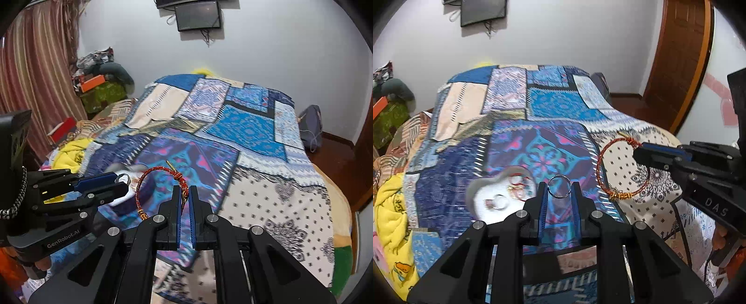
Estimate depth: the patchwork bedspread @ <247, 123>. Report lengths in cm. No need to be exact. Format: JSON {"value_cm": 48}
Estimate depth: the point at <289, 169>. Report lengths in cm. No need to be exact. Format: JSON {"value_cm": 24}
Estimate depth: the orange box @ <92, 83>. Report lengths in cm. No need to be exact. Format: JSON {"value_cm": 115}
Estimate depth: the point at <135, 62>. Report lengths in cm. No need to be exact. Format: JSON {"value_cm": 133}
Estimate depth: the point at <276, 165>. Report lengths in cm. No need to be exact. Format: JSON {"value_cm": 26}
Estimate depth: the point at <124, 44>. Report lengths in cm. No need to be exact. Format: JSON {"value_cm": 119}
